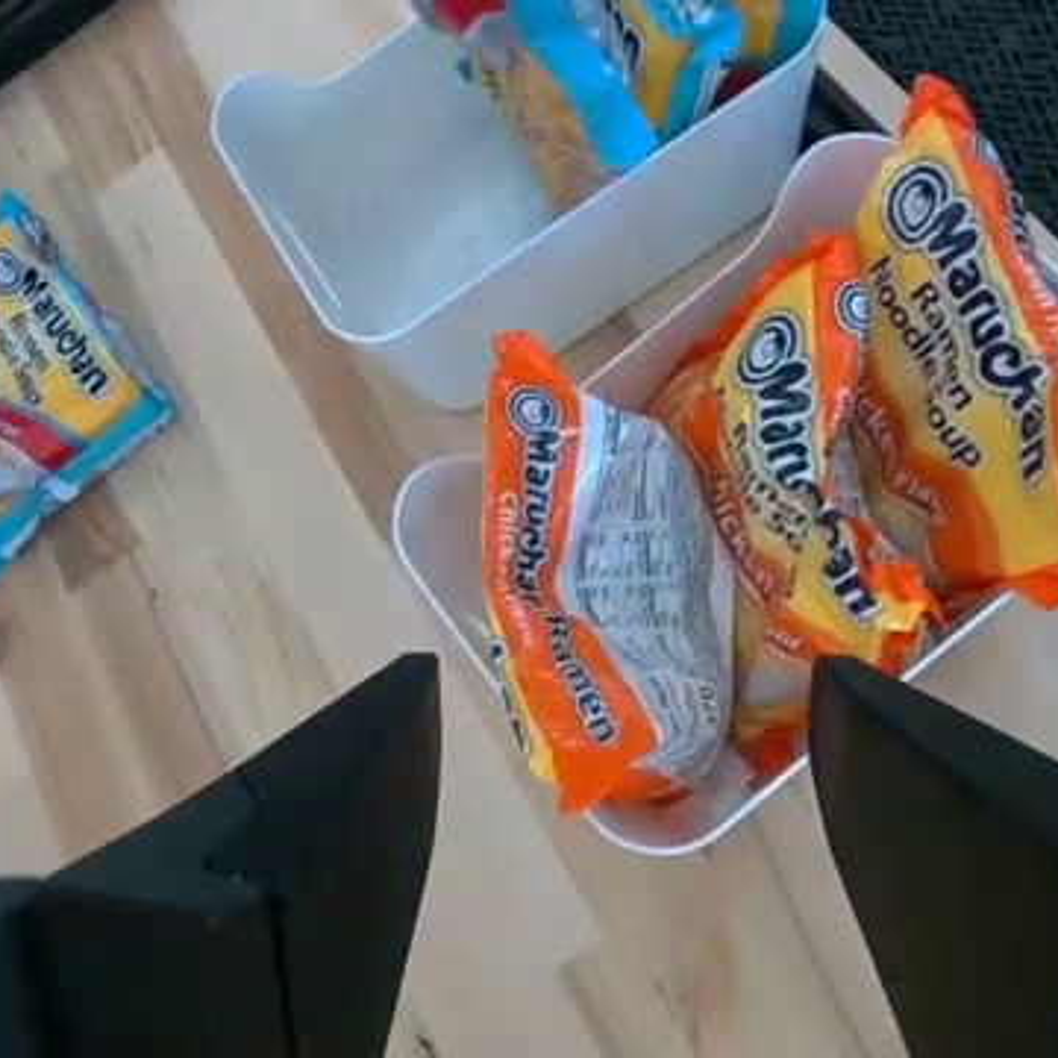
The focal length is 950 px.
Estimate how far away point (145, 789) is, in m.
0.37
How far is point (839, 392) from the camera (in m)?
0.25
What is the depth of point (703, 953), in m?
0.31
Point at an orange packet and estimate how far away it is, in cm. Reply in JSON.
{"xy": [753, 398], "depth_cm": 25.8}
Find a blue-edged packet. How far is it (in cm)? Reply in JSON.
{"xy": [16, 401], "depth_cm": 40.2}
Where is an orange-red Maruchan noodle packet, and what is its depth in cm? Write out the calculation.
Location: (983, 445)
Endpoints: (916, 87), (1009, 587)
Span in pixels = √((1009 - 916)² + (587 - 87)²) = 509 px
Actual span ≈ 13.8 cm
Depth = focal length × actual span / span in pixels = 950 × 13.8 / 509 = 25.8 cm
